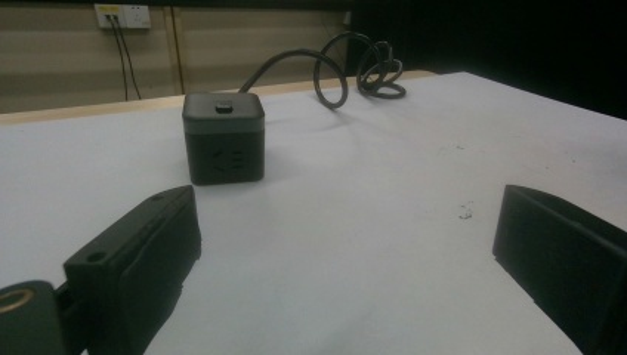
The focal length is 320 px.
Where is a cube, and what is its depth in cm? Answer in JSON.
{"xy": [224, 138], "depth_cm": 23.8}
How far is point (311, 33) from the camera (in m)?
1.610
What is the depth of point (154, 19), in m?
1.237
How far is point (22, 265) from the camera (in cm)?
17.9
